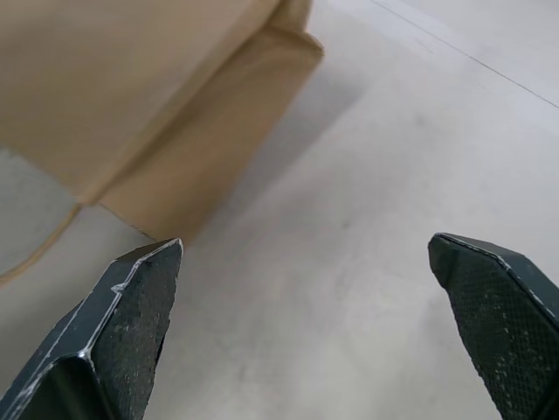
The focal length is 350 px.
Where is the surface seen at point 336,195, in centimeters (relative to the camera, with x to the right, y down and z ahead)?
(3.1, -0.8, 17.5)

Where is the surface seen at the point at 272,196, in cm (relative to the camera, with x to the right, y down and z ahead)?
(-0.2, -0.7, 17.1)

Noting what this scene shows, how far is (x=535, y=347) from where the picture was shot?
6.2cm

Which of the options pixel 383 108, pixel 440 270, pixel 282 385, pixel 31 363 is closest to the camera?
pixel 31 363

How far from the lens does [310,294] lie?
0.15 m

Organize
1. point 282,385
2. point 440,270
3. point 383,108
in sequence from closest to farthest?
point 440,270 < point 282,385 < point 383,108

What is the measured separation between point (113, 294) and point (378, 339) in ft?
0.39

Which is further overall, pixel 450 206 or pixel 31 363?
pixel 450 206

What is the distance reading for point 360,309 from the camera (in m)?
0.15

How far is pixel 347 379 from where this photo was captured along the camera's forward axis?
0.457 ft

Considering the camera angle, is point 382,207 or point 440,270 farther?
point 382,207

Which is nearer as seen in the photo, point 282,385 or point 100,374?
point 100,374

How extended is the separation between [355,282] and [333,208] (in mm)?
37

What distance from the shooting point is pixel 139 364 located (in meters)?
0.07

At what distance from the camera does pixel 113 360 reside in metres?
0.06

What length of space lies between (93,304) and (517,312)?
8.1 cm

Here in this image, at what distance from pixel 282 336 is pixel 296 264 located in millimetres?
32

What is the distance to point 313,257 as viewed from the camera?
0.528 ft

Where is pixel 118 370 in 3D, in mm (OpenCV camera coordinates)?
(-29, 29, 62)

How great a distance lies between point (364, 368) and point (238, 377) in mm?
52

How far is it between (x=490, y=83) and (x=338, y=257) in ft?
0.57

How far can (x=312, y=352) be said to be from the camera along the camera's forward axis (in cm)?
14.4

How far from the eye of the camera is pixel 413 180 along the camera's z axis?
18.0 cm
